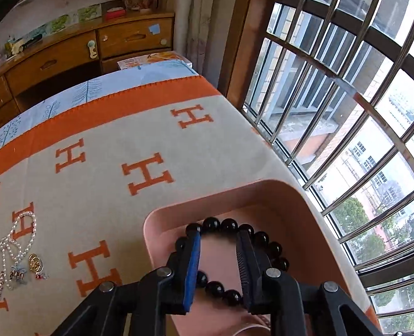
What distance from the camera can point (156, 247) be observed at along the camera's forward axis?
0.480 ft

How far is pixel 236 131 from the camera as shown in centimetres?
25.1

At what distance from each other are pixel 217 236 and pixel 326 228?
0.127m

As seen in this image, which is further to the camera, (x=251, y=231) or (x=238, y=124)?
(x=238, y=124)

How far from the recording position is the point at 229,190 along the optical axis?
14.2cm

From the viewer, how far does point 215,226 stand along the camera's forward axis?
0.158 meters

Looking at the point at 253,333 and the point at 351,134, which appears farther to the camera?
the point at 351,134

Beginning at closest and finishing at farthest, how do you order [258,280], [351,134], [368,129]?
[258,280] → [368,129] → [351,134]

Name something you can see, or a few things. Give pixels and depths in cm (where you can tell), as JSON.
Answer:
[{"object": "black bead bracelet", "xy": [229, 226]}, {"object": "wooden dresser", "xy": [62, 59]}, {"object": "pearl necklace", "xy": [19, 239]}, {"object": "barred window", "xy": [371, 118]}, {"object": "pink tray", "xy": [297, 214], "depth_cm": 15.0}]

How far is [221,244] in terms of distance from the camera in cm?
15.6

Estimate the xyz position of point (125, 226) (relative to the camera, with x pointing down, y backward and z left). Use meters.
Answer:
(0.053, -0.159, 0.076)

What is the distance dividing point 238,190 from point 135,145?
0.141 meters

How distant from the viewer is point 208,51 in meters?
0.800

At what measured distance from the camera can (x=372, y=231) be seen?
0.379 meters

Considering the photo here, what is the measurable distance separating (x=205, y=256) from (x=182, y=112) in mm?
196

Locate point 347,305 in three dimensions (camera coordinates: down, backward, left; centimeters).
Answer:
(5.3, -4.5, -5.6)

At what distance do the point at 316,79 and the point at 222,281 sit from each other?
1.998ft

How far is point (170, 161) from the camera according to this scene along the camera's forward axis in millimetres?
209
